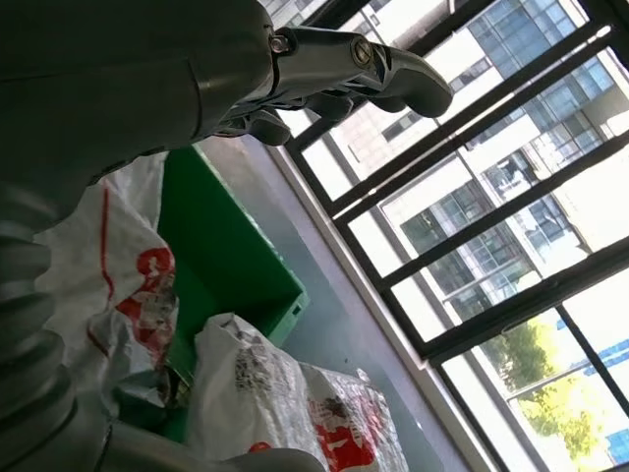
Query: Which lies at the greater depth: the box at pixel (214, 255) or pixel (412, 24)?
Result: Pixel (412, 24).
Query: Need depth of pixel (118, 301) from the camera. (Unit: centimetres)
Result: 33.9 cm.
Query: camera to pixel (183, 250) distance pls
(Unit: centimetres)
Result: 53.2 cm.
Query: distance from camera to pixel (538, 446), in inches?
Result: 106.6 in.
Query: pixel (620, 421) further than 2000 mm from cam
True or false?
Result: True.
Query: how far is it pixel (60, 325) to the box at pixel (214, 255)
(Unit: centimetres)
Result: 23.7 cm.
